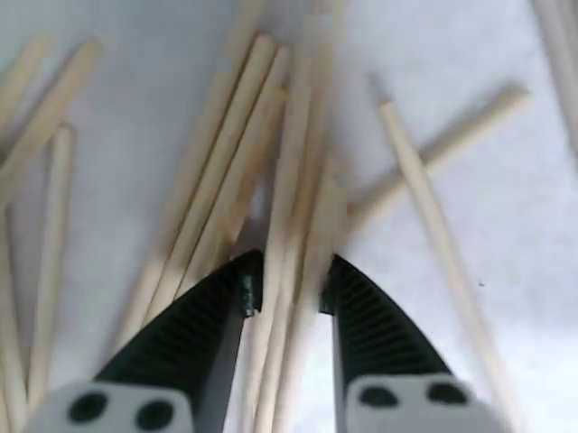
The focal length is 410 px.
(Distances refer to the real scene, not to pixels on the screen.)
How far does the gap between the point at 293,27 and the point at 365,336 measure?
76 millimetres

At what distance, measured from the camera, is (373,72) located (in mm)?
104

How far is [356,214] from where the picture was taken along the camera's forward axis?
11.7cm

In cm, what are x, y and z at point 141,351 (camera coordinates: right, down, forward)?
(-3.4, 3.0, 9.0)

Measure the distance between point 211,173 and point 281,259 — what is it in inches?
1.27

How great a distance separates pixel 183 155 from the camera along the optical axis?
4.36 inches

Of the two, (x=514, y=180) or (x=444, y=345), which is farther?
(x=444, y=345)

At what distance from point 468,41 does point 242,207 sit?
0.072 meters

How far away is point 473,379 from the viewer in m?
0.140

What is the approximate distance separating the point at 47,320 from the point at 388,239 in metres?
0.109

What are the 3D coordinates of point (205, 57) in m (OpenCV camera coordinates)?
(-0.023, -0.040, 0.102)

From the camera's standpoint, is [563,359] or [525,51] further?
[563,359]

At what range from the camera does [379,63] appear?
103mm

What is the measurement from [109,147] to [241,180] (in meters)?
0.036

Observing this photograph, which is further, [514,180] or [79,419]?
[514,180]

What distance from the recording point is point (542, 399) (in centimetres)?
14.4

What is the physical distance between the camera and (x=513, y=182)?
11.5 cm

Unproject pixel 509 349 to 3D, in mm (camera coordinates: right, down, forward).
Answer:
(70, 44, 136)

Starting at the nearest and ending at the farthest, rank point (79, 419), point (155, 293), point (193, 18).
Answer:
point (79, 419)
point (193, 18)
point (155, 293)

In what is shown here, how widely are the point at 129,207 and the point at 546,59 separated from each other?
0.384ft

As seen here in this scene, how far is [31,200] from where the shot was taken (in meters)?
0.114

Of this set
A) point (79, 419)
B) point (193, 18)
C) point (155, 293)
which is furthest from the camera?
point (155, 293)

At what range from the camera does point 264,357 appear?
0.440ft
